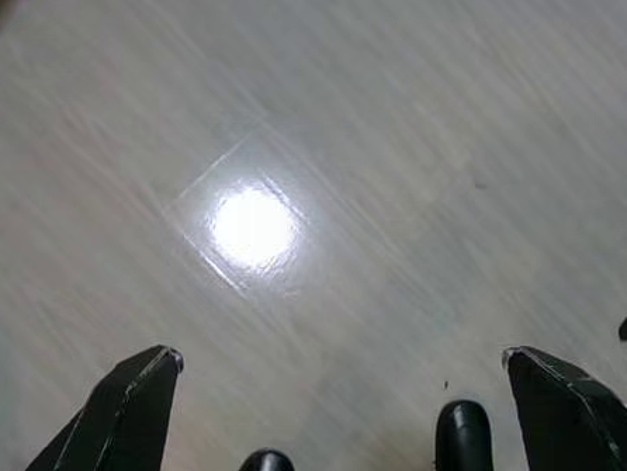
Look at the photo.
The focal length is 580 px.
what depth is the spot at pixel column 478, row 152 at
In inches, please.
32.4

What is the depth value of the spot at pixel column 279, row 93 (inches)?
30.2

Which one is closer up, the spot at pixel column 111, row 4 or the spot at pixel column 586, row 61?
spot at pixel column 111, row 4

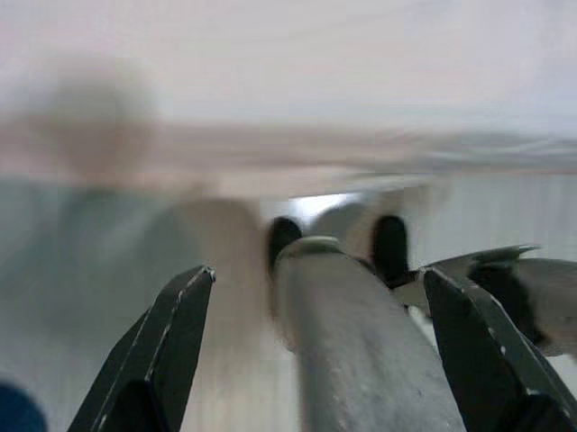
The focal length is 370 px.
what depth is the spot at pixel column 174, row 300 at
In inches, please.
3.3

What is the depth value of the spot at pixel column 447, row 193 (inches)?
27.4

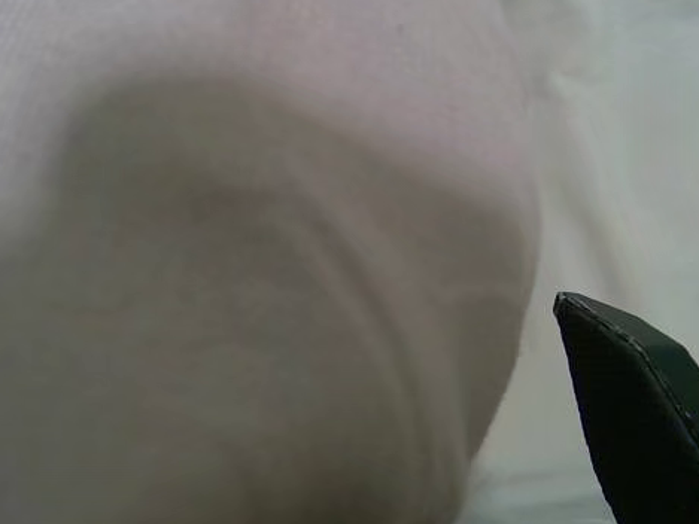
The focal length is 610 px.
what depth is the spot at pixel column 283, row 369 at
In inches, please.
2.8

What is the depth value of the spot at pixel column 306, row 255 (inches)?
2.9

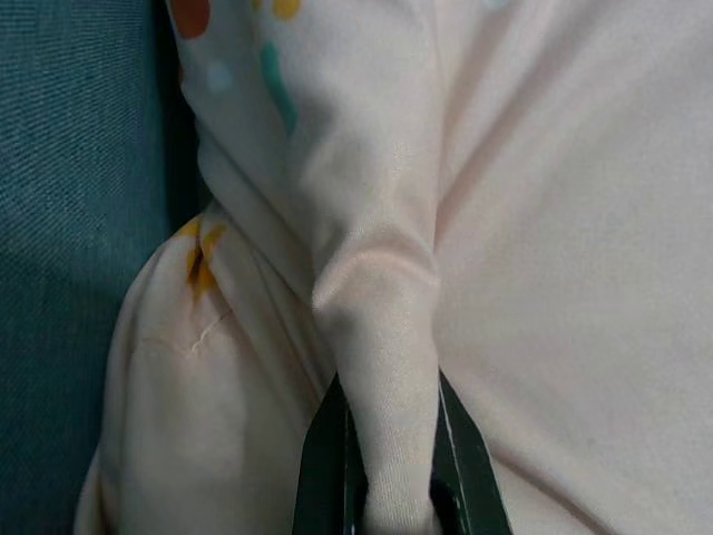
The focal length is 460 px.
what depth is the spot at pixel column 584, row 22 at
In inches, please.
4.5

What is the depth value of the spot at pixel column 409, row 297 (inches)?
3.0

